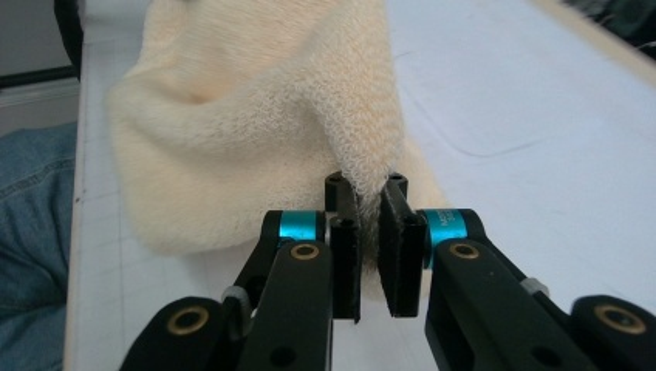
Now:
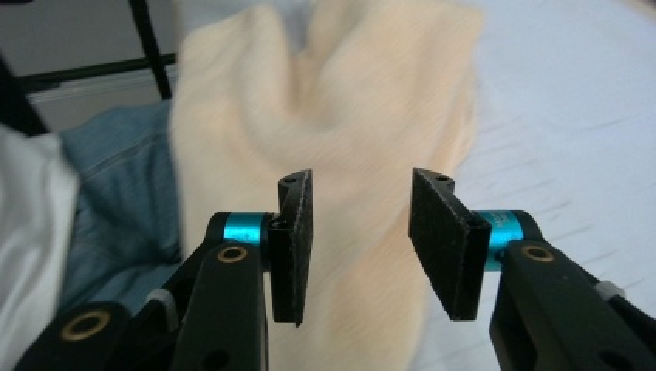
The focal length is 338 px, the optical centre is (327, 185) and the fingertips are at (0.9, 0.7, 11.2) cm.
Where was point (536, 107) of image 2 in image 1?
[451, 129]
